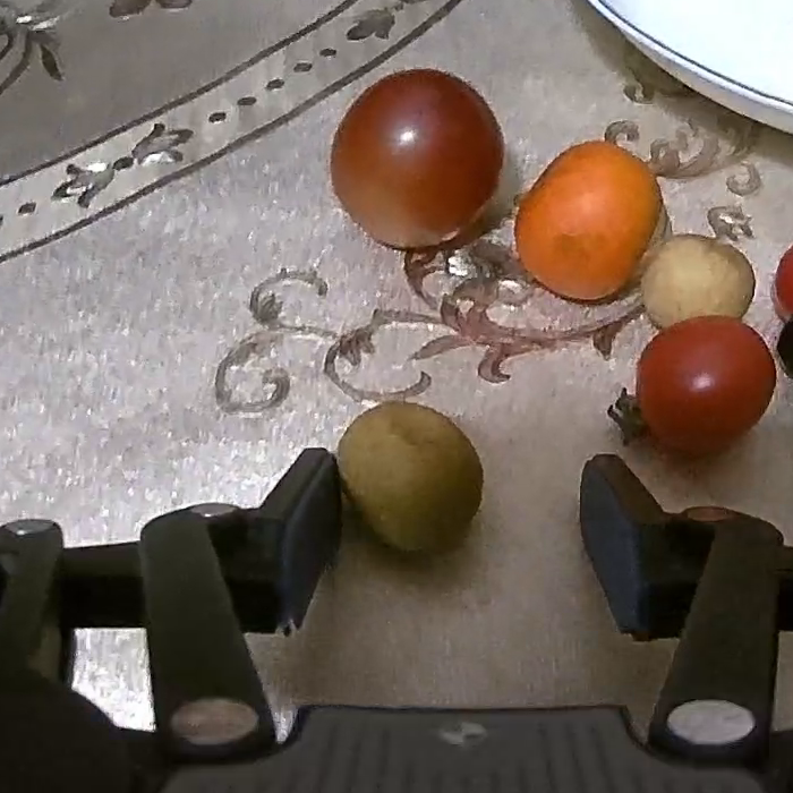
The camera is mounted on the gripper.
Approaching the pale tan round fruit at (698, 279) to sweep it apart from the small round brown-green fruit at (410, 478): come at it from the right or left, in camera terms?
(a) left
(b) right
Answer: a
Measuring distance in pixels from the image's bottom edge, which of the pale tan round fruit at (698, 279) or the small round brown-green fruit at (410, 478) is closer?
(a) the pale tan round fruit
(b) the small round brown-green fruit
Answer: b
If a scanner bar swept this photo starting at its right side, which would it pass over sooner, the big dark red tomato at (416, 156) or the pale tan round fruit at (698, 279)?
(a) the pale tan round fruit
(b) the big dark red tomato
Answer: a
